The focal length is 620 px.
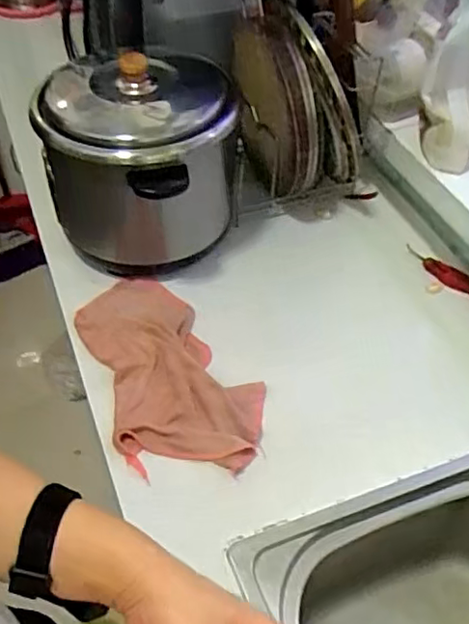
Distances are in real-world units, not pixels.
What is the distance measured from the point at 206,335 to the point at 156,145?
0.282 m

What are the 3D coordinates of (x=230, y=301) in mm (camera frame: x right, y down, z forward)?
(-7, -16, 927)

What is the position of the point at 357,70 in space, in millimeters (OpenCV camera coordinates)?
(187, -367, 961)

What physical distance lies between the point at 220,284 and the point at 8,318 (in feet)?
4.224

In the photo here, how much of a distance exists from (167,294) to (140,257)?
0.068m

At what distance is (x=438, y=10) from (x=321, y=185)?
483 mm

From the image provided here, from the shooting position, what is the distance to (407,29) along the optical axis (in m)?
1.085

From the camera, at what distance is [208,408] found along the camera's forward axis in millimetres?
733

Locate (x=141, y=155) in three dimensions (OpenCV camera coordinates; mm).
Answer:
(-110, -185, 732)

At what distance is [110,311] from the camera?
2.792 feet

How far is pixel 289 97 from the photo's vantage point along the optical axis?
874mm

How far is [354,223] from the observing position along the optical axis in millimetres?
990

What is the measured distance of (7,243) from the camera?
1884 mm

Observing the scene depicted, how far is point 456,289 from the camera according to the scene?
35.31 inches

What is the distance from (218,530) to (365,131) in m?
0.708

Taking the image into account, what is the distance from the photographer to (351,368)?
0.921m

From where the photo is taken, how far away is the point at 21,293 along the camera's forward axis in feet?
6.406

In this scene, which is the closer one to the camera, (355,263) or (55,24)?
(355,263)

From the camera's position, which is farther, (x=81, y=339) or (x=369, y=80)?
(x=369, y=80)

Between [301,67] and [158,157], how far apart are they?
0.271 meters

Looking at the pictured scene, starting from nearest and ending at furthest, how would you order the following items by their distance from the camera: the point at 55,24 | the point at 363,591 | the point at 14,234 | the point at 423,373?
the point at 363,591 < the point at 423,373 < the point at 55,24 < the point at 14,234

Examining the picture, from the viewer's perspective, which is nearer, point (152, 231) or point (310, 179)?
point (152, 231)

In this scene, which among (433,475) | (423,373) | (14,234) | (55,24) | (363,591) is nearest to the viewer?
(433,475)
